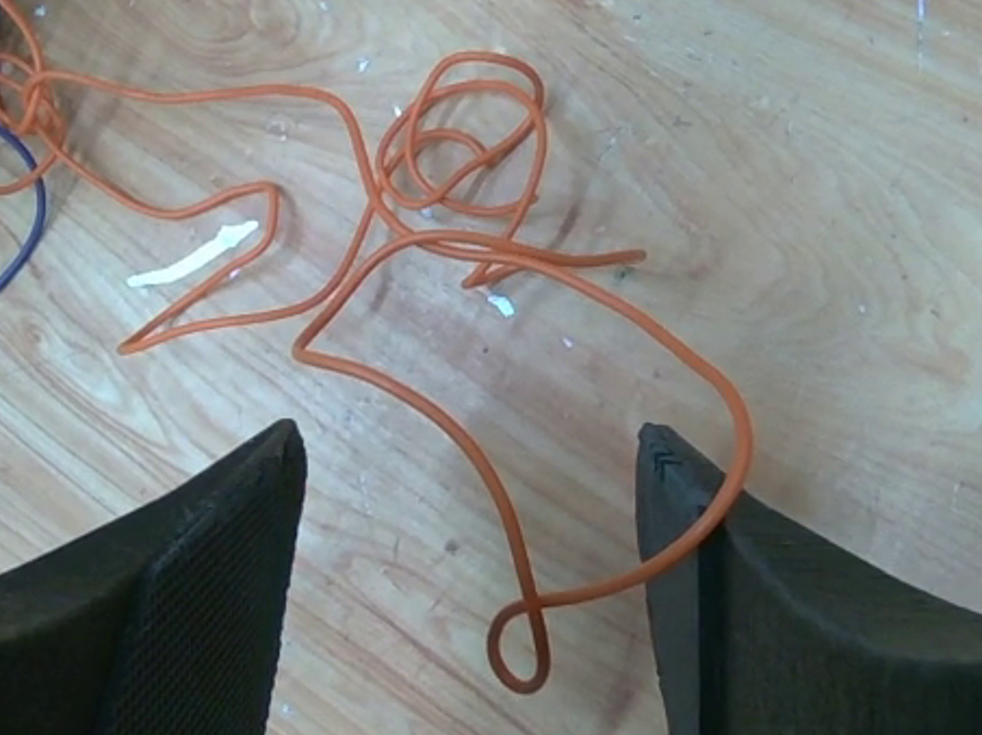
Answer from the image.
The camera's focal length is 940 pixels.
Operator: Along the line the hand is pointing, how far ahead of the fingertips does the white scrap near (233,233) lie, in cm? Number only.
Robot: 6.7
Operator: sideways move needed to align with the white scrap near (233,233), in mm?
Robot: left 55
